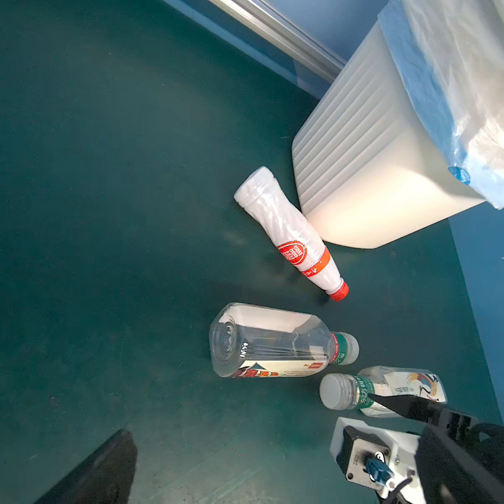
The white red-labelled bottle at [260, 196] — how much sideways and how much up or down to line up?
1.5 centimeters to the left and 1.3 centimeters up.
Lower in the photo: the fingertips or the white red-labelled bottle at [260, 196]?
In the photo, the fingertips appear lower than the white red-labelled bottle at [260, 196].
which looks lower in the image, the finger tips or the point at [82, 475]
The point at [82, 475] is lower in the image.
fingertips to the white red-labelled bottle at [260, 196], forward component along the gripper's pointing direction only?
Still 27.5 centimeters.
